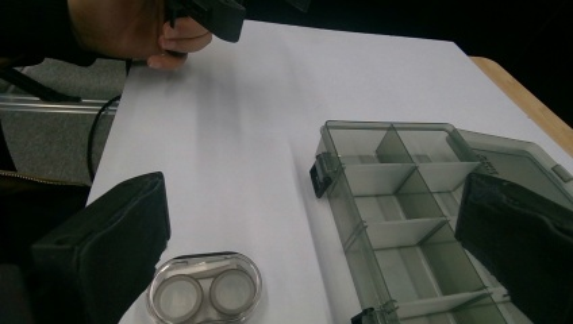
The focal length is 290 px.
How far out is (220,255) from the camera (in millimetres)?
181

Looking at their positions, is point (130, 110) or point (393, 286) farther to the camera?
point (130, 110)

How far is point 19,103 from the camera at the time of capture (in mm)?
1101

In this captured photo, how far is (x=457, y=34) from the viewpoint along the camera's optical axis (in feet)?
3.278

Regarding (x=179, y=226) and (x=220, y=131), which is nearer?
(x=179, y=226)

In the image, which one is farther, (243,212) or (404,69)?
(404,69)

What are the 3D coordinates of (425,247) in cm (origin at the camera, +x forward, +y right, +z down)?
(21.9, 10.4, 6.5)

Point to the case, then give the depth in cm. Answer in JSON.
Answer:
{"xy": [204, 289], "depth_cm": 16.9}

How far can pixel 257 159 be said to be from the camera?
10.26 inches

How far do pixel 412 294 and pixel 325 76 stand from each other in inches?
10.46

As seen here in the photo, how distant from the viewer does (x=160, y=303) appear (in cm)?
16.0

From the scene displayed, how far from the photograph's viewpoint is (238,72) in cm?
34.4

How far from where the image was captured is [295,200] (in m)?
0.239

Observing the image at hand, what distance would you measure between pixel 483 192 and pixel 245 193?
182mm

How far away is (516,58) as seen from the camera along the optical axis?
46.32 inches

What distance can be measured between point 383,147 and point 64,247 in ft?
0.847

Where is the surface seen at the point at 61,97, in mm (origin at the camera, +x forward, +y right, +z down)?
(1135, -875, -249)
